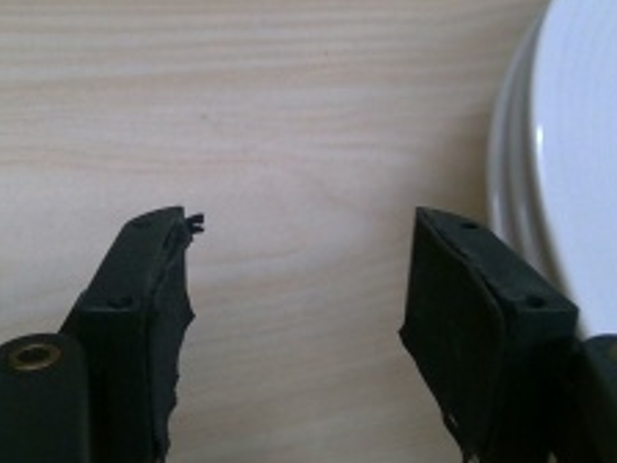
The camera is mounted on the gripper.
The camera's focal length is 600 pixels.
The camera's distance to the point at (x=263, y=378) comes out to 0.141 m.
From where the picture was taken, the point at (x=425, y=332) is about 0.099 m away.
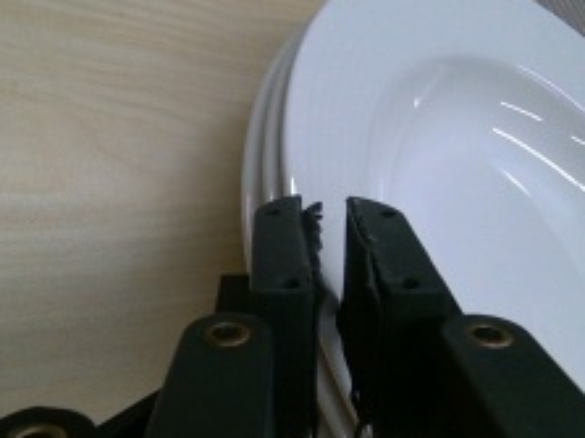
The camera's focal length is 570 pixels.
The camera's distance to the point at (x=476, y=326) comes out to 0.072 m.
From where the picture was taken, the point at (x=22, y=295) is about 0.126 m away.
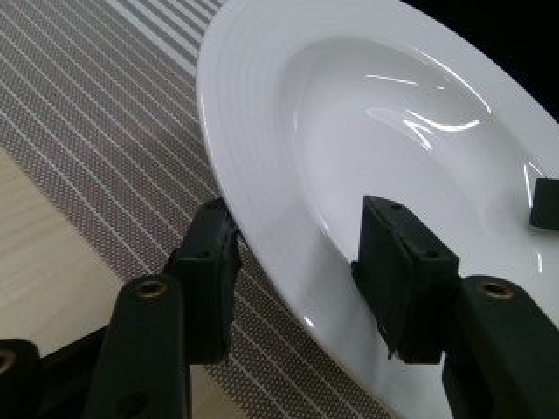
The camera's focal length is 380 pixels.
The camera's distance to the point at (x=65, y=180) comes out to 0.192 m.
From where the picture was taken, the point at (x=63, y=201) is about 0.184 m away.
